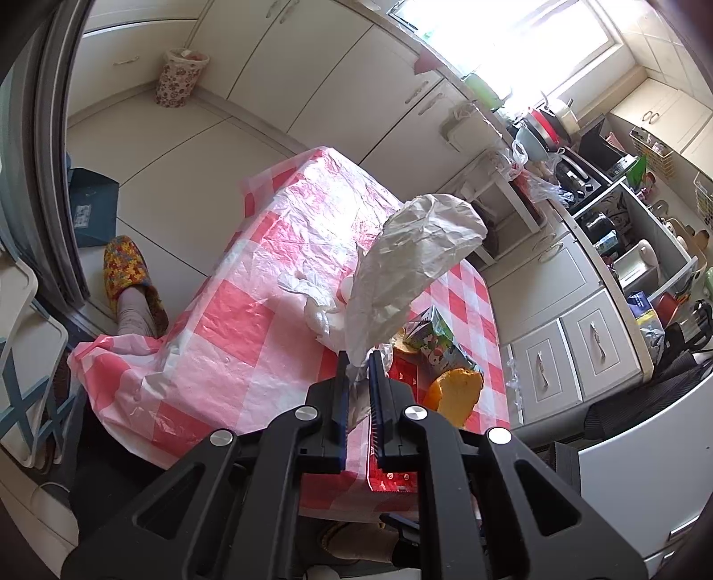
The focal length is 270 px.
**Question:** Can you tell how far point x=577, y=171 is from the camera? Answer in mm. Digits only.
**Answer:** 1060

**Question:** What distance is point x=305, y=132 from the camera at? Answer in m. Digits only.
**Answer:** 1.100

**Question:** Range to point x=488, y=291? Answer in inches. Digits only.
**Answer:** 45.8

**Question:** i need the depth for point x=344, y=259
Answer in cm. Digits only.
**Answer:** 33.7

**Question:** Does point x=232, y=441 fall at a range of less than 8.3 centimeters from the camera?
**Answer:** Yep.

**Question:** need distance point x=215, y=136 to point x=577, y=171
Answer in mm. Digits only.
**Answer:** 1859

